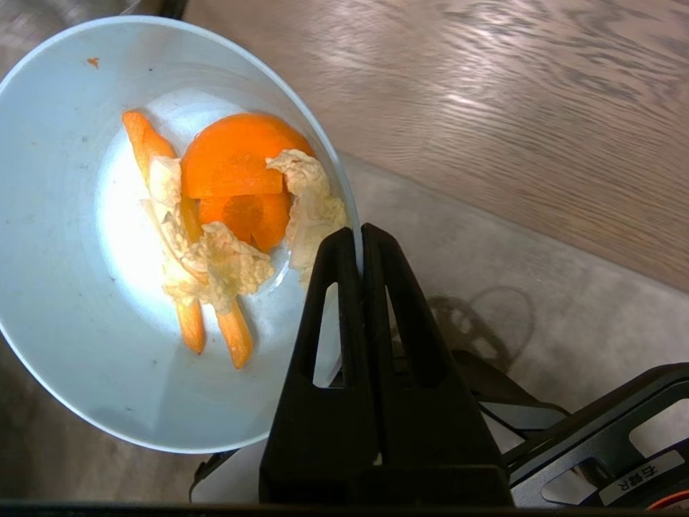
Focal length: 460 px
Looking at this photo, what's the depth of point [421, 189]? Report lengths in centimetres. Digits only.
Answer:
73.9
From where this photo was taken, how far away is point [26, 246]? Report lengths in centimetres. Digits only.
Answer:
14.3
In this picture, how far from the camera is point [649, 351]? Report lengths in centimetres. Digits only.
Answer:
70.5
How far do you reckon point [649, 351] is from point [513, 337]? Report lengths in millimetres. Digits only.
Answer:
192
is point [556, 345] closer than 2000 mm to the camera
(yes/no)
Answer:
yes
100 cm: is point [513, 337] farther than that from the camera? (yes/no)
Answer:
no
